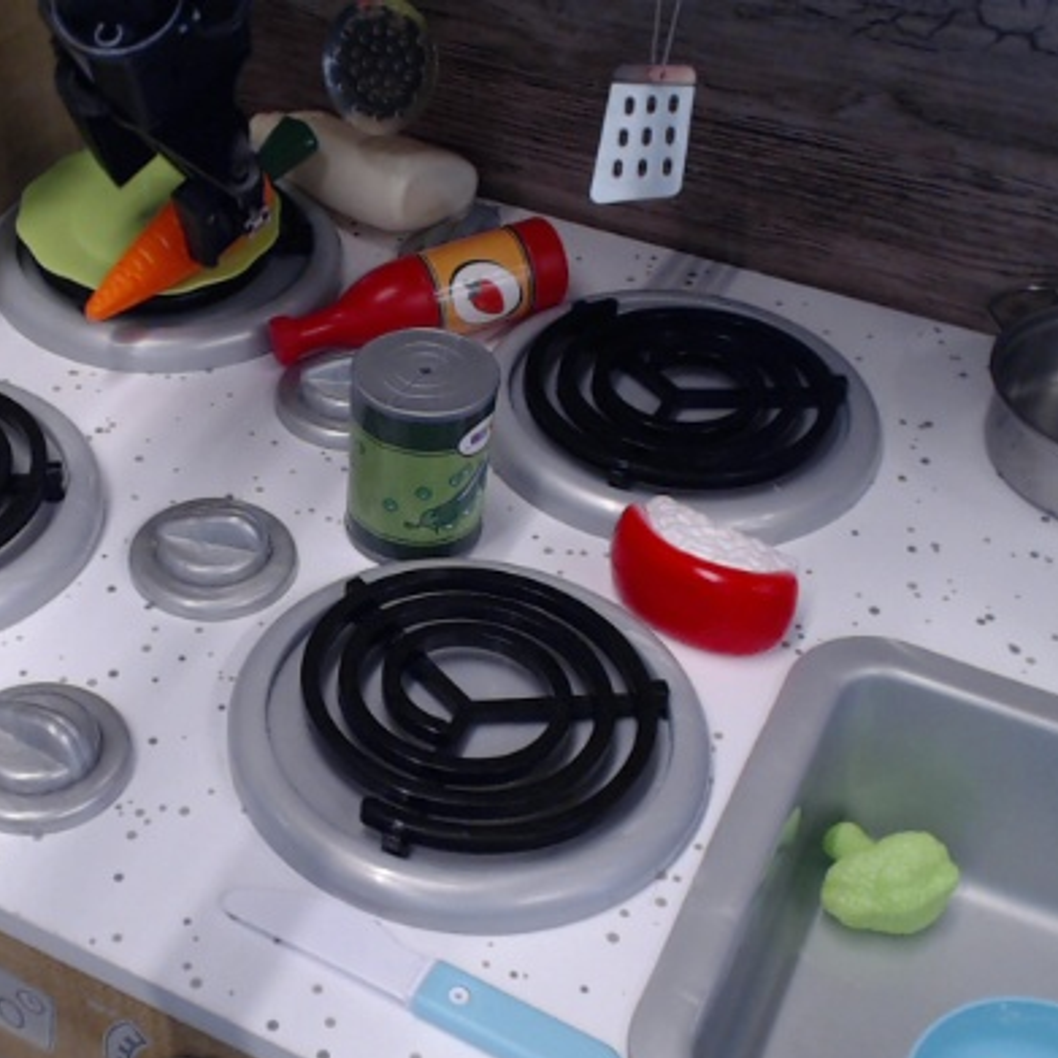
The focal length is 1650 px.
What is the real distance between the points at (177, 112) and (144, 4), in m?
0.057
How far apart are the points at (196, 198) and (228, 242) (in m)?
0.044
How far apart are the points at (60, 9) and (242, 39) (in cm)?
6.4
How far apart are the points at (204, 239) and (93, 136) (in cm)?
6.4
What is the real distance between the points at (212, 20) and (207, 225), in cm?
6.6
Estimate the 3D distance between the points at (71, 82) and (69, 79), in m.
0.001
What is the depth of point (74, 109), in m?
0.573
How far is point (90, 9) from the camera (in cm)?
48.4
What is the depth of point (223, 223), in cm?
55.2
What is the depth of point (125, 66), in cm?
50.0
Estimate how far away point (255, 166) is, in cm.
52.5
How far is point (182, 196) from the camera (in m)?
0.545
